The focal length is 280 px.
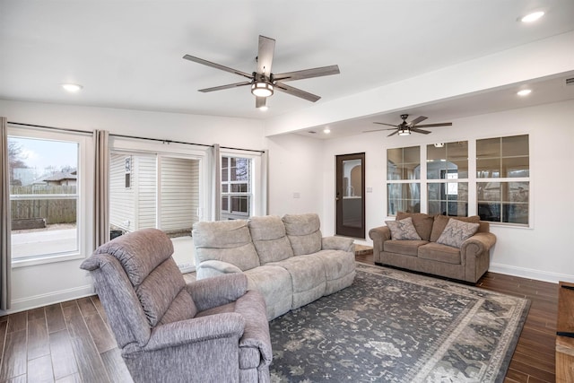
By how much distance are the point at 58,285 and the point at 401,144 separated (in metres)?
6.18

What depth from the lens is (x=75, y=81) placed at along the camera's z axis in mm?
3004

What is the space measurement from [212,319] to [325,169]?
592 cm

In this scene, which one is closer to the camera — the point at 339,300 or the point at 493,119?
the point at 339,300

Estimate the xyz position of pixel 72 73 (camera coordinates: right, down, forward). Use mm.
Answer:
(-2157, -1189, 2811)

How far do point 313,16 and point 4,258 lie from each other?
4.08 metres

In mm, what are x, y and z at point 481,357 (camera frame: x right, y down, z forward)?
(1593, 1361, 2297)

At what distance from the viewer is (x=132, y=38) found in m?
2.29

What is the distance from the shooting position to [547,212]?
4.26m

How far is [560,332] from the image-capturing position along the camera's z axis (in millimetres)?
1779

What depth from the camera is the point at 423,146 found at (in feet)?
18.2

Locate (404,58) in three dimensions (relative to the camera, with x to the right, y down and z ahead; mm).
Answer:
(1224, -1377, 2904)

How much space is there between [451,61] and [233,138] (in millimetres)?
3571

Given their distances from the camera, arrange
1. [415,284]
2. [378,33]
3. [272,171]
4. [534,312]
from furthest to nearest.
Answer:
[272,171] → [415,284] → [534,312] → [378,33]

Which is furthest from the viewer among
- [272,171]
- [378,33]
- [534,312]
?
[272,171]

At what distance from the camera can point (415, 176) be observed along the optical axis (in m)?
5.70

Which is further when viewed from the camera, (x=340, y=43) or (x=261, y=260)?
(x=261, y=260)

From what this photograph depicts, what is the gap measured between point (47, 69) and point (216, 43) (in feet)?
5.54

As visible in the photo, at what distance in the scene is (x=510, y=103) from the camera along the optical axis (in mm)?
4199

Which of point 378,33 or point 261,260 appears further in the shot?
point 261,260

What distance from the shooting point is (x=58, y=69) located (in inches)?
106

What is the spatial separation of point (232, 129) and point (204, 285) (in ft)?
11.5

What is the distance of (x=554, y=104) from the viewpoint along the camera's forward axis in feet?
13.6
